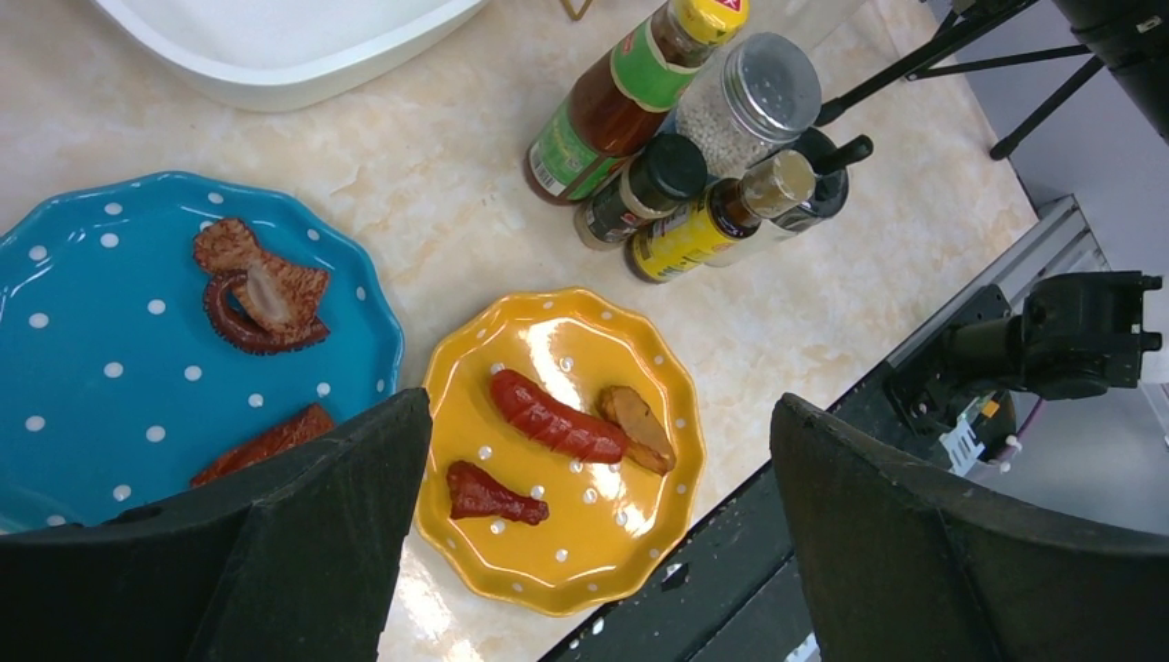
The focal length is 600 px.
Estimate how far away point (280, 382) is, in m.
0.318
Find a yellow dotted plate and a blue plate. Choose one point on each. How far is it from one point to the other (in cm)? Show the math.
Yellow dotted plate: pixel (557, 566), depth ≈ 36.4 cm
Blue plate: pixel (135, 396), depth ≈ 29.1 cm
Offset across the image ≈ 23.2 cm
Depth offset = 36.4 - 29.1 = 7.3 cm
Distance = sqrt(offset across the image^2 + depth offset^2) = sqrt(23.2^2 + 7.3^2) = 24.3 cm
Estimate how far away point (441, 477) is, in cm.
34.2
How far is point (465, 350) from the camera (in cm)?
36.0
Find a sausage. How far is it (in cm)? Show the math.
Position in the image: (574, 433)
Edges: (491, 387), (621, 458)
Size in the image = sqrt((621 - 491)^2 + (458 - 387)^2) = 148 px
Physical size ≈ 9.0 cm
Distance from the camera = focal length * physical size / size in the image = 600 * 9.0 / 148 = 36.5 cm
